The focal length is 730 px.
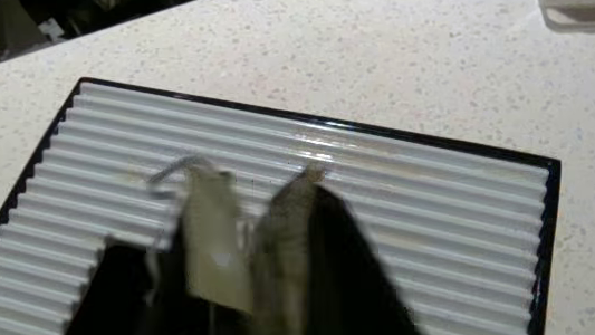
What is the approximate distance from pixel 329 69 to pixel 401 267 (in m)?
0.270

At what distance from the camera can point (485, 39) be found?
1.444 ft

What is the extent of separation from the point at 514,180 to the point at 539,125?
227mm

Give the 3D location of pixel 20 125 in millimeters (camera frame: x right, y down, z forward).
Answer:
(-159, -24, 406)

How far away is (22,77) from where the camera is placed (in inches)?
17.08

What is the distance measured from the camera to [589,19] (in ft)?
1.455

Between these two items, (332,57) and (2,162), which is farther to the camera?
(332,57)

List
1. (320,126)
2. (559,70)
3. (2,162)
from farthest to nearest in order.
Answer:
(559,70), (2,162), (320,126)

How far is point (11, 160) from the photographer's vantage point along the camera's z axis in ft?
1.279

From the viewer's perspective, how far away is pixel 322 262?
0.337 ft

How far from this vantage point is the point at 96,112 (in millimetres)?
201

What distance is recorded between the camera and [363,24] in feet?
1.483

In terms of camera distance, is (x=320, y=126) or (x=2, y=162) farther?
(x=2, y=162)

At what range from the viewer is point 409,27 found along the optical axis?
1.473 ft

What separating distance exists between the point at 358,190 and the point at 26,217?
0.275 feet

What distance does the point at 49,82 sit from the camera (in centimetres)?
43.0

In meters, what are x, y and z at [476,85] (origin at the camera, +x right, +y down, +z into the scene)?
(0.095, -0.043, 0.417)

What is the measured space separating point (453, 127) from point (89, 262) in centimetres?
26.6

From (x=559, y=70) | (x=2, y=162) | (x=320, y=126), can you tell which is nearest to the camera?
(x=320, y=126)

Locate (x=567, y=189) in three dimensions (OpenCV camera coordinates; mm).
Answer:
(128, 12, 371)

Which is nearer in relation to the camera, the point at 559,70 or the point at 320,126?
the point at 320,126

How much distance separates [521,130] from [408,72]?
0.230 feet

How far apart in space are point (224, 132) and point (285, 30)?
26.5 cm
